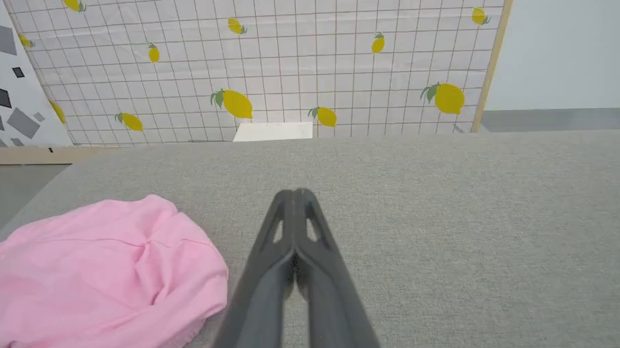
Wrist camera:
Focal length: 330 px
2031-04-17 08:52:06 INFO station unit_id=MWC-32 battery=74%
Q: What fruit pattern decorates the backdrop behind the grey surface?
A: The backdrop is decorated with yellow lemons, some with green leaves.
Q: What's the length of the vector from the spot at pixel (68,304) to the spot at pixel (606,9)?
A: 137.0cm.
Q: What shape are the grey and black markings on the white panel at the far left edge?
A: Squares or diamonds
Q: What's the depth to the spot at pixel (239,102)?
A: 92.5cm.
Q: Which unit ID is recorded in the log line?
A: The unit ID recorded is MWC-32.
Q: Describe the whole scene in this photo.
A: A gripper with two dark grey fingers points out over a flat grey surface, with a crumpled pink cloth lying on the left. Behind the surface stands a white backdrop printed with a grid and yellow lemons, and a plain pale wall shows at the upper right.
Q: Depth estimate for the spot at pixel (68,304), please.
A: 19.2cm.
